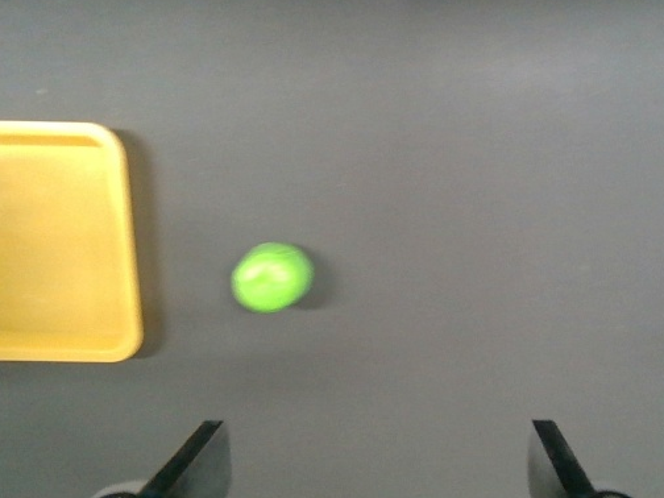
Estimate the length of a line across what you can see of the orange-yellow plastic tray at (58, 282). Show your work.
True size ≈ 26.3 cm
Opposite edges: (59, 123), (59, 360)
Apparent size = 360 − 123 = 237 px
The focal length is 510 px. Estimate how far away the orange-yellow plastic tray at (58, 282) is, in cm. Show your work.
Distance from the camera = focal length × true size ÷ apparent size = 510 × 26.3 ÷ 237 = 56.6 cm
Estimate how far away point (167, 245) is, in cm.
57.6
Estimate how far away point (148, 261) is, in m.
0.579
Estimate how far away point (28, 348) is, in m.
0.574
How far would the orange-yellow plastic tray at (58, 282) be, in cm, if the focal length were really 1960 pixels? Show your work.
Distance from the camera = focal length × true size ÷ apparent size = 1960 × 26.3 ÷ 237 = 217.5 cm
